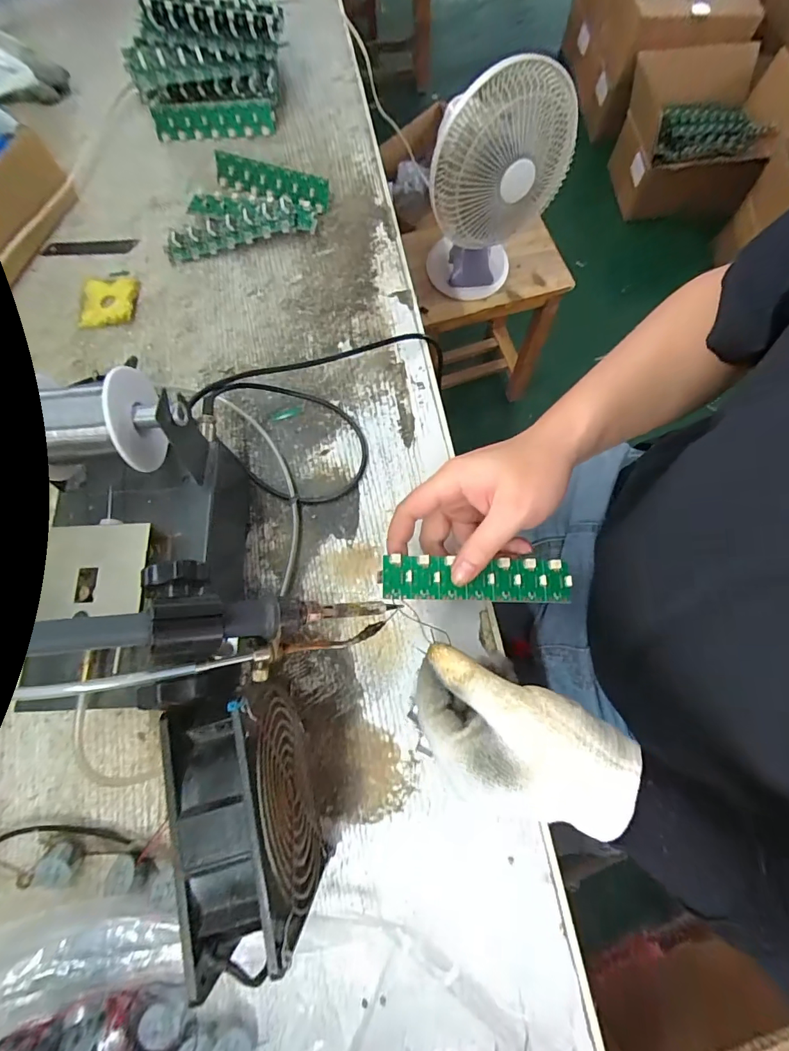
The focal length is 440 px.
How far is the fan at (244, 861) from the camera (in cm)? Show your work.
Endpoints: (246, 685), (280, 979)
Physical span: about 17.4 cm
Span in pixels = sqrt((280 - 246)^2 + (979 - 685)^2) = 296 px
Distance from the camera = focal length * physical span / span in pixels = 440 * 17.4 / 296 = 25.9 cm
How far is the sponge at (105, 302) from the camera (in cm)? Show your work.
Endpoints: (80, 302), (137, 302)
Physical span: about 5.8 cm
Span in pixels = 137 - 80 = 57 px
Distance from the camera = focal length * physical span / span in pixels = 440 * 5.8 / 57 = 44.8 cm
